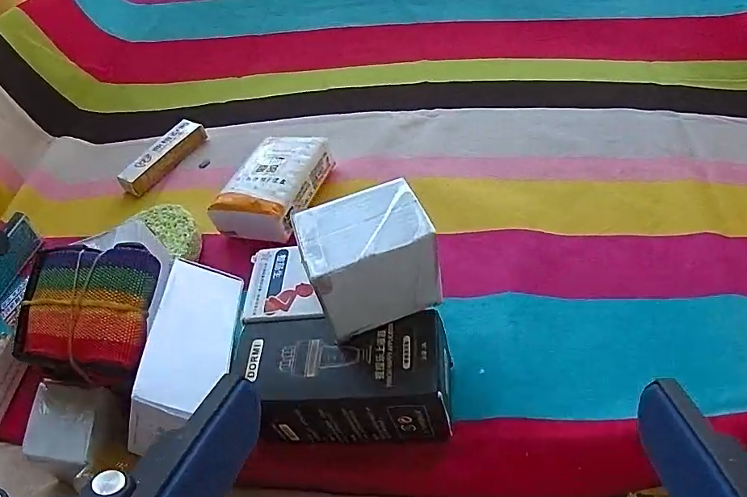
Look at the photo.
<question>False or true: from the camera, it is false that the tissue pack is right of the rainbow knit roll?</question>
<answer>false</answer>
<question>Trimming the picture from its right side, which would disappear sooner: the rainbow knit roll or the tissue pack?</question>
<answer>the tissue pack</answer>
